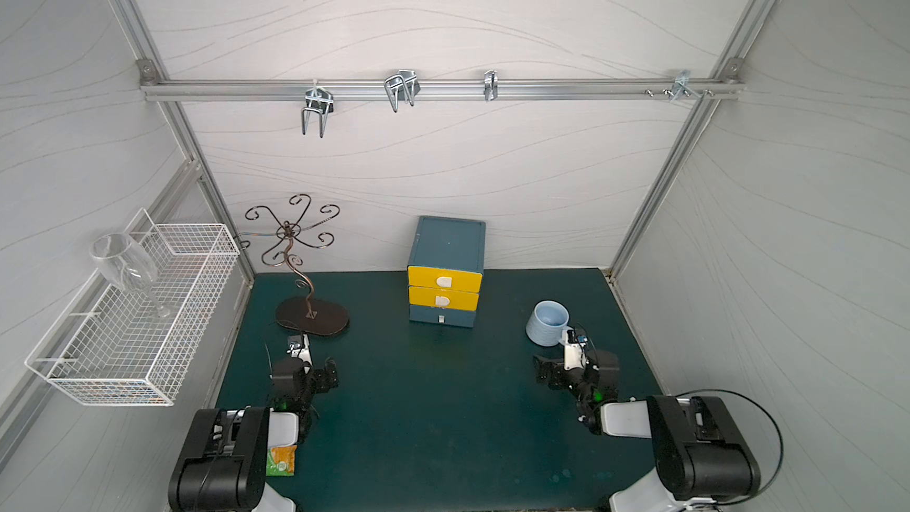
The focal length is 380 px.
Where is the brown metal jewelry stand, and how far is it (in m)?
(299, 314), 1.107 m
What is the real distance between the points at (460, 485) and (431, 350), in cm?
38.3
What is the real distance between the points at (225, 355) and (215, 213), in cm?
39.7
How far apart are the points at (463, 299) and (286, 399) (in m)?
0.500
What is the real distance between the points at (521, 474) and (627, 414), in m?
0.311
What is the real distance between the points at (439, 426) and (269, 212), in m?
0.653
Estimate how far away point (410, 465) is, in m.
0.853
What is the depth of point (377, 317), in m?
1.110
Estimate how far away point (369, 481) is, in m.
0.839
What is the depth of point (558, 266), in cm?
125.2
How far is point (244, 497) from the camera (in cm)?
44.7
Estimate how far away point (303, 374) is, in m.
0.758
